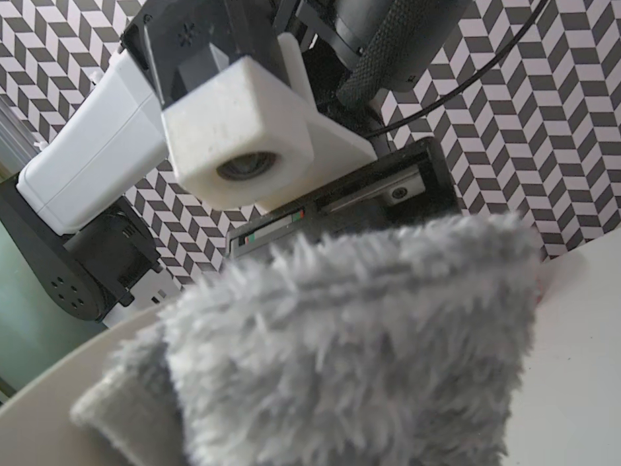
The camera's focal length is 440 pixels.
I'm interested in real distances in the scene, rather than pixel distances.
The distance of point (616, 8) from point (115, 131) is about 53.0 cm.
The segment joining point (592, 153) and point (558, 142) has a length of 4.2 cm.
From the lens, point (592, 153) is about 60.4 cm away.
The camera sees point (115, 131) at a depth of 30.8 cm.
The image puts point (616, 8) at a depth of 54.0 cm.
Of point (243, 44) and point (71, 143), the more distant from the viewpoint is point (71, 143).
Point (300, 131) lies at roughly 12.2 cm from the camera.
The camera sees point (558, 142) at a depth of 60.5 cm.
